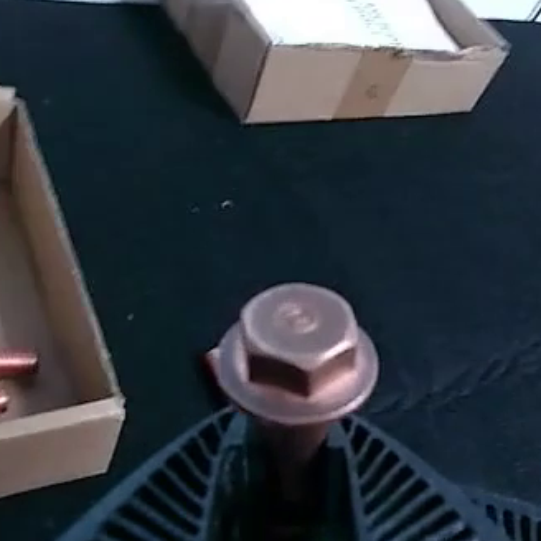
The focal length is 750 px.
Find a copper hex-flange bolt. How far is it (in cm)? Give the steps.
Position in the image: (292, 352)
Edge pixels: (245, 307), (350, 412)
Size in the image = √((350 − 245)² + (412 − 307)²) = 148 px
Actual size ≈ 2.0 cm
Distance = focal length × actual size ÷ size in the image = 750 × 2.0 ÷ 148 = 10.1 cm
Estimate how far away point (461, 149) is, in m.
0.519
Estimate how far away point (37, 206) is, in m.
0.325
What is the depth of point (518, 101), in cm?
58.2
